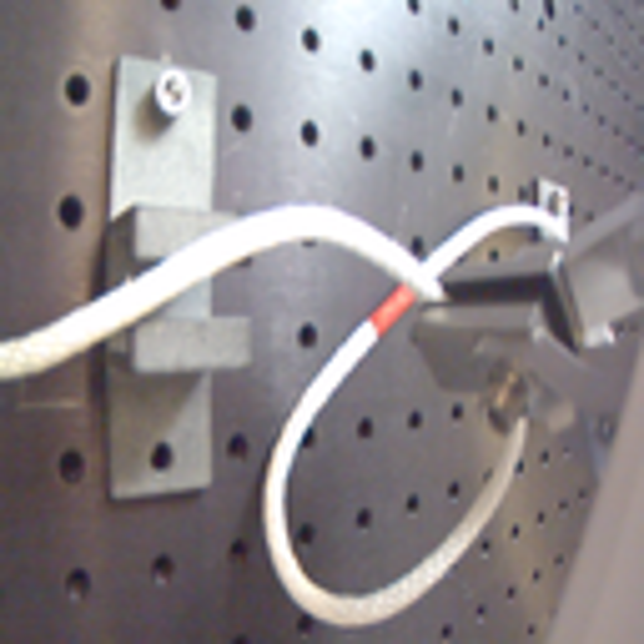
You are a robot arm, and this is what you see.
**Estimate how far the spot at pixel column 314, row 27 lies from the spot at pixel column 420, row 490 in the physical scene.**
Close to 135 mm.

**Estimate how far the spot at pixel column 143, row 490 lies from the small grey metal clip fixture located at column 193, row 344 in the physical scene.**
Close to 40 mm.

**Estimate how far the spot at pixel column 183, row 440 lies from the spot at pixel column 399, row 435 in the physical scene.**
Close to 85 mm.

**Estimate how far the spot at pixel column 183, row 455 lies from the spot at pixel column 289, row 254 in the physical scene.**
Close to 56 mm.

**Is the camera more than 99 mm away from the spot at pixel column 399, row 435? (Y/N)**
Y

